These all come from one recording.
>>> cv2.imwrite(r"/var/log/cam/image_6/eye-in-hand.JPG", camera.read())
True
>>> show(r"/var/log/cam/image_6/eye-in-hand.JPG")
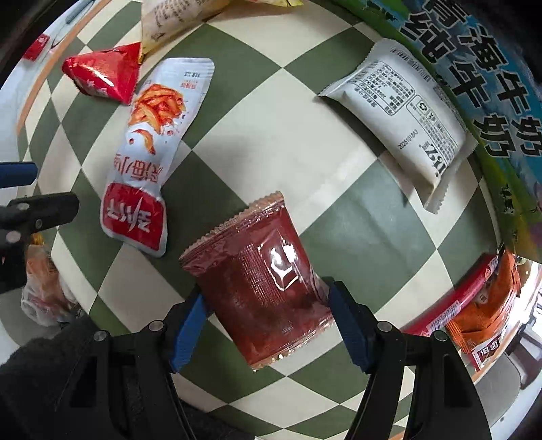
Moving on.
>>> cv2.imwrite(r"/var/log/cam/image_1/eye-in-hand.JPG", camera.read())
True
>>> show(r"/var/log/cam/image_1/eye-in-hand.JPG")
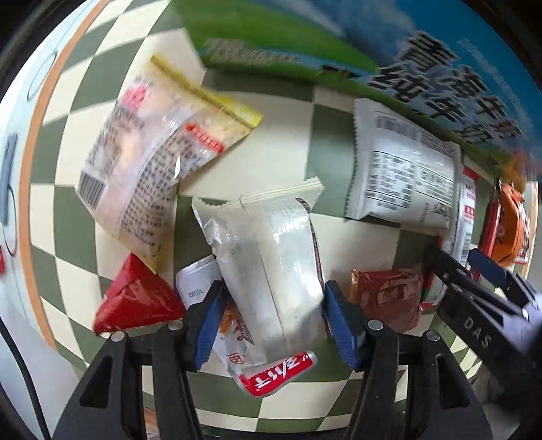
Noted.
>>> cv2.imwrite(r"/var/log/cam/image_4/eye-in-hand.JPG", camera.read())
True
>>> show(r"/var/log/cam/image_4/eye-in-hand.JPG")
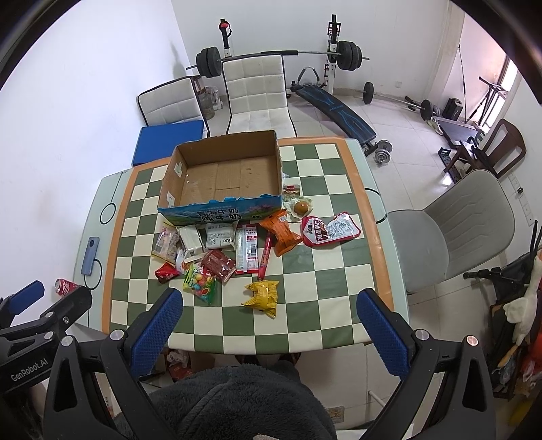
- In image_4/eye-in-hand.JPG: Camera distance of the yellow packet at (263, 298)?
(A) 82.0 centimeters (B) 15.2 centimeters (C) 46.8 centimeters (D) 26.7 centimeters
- (C)
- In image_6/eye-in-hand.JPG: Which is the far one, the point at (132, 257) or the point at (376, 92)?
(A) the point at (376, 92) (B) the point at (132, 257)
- (B)
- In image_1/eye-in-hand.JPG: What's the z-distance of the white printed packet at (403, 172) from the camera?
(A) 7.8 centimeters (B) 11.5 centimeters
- (B)
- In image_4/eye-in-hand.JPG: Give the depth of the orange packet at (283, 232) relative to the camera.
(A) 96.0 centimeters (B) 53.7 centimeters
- (B)
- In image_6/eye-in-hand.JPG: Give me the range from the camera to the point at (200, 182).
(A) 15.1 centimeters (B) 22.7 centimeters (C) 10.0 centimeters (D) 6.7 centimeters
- (C)
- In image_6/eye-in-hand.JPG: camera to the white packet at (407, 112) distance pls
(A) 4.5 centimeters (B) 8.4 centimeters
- (B)
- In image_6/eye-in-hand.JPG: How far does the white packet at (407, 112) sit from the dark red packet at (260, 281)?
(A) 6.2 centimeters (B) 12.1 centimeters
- (B)
